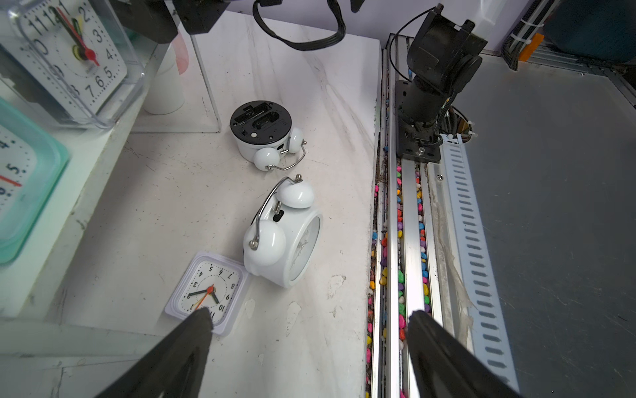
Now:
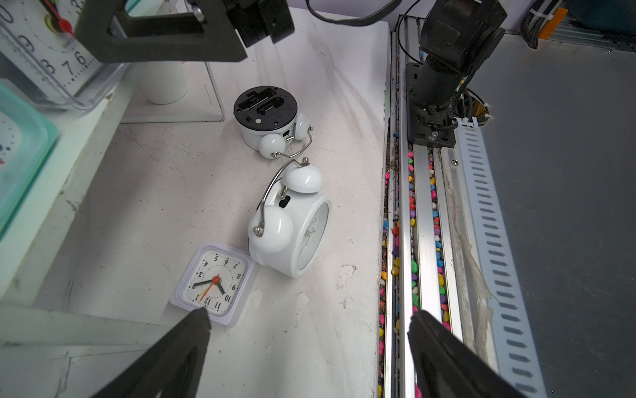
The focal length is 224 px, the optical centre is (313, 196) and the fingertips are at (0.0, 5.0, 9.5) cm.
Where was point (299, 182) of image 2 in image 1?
[293, 198]
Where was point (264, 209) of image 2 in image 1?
[259, 223]
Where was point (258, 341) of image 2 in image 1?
[251, 349]
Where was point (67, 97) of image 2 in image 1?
[90, 117]
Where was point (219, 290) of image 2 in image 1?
[213, 300]
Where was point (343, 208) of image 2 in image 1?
[334, 220]
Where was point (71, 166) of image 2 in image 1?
[81, 188]
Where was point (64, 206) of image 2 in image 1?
[74, 225]
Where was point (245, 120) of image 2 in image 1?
[241, 134]
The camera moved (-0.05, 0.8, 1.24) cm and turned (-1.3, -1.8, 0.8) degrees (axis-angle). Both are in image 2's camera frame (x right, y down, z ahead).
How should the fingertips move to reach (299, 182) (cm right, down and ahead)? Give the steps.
Match in image 1: (293, 198)
Lens distortion: small, but non-square pixels can throw off triangulation
Estimated depth ≈ 18.8 cm
Right of the camera = (x - centre x) × depth / focal length = (299 - 313) × 18.8 / 224 = -1.2 cm
Down from the camera = (y - centre y) × depth / focal length = (182 - 196) × 18.8 / 224 = -1.2 cm
From the fingertips = (right, down, depth) - fingertips = (-1.2, -1.2, 18.8) - (0.0, 5.0, 9.5) = (-1.2, -6.2, 9.3) cm
If I closed now, would that point be between the fingertips? no
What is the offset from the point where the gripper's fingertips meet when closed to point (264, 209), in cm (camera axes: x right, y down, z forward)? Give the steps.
Match in image 1: (259, 223)
Lens distortion: small, but non-square pixels can throw off triangulation
Estimated depth ≈ 17.2 cm
Right of the camera = (x - centre x) × depth / focal length = (264 - 313) × 17.2 / 224 = -3.8 cm
Down from the camera = (y - centre y) × depth / focal length = (209 - 196) × 17.2 / 224 = 1.0 cm
From the fingertips = (right, down, depth) - fingertips = (-3.8, 1.0, 17.2) - (0.0, 5.0, 9.5) = (-3.8, -4.0, 7.7) cm
If I closed now, would that point be between the fingertips? no
